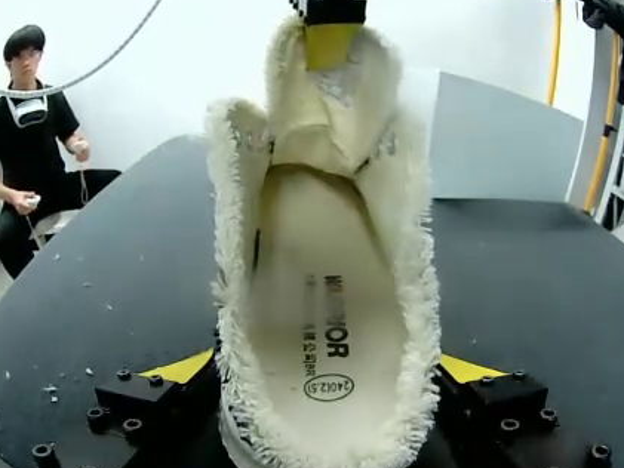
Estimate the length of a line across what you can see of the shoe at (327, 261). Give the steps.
Physical size ≈ 7.3 cm
Opposite edges: (218, 267), (432, 257)
Size in the image = √((432 - 218)² + (267 - 257)²) = 214 px
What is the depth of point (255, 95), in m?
1.37
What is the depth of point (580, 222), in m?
0.33
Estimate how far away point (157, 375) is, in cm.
7.6
